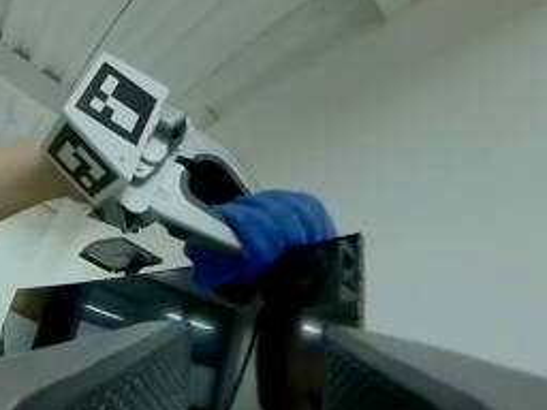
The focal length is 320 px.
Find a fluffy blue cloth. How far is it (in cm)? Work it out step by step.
Location: (272, 221)
Opposite edges: (237, 200), (271, 266)
Size in pixels = sqrt((271 - 237)**2 + (266 - 200)**2) = 74 px
Actual size ~ 6.3 cm
Depth = focal length * actual size / size in pixels = 320 * 6.3 / 74 = 27.2 cm
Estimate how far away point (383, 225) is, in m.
0.709
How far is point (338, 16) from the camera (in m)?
1.268
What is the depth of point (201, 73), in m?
1.646
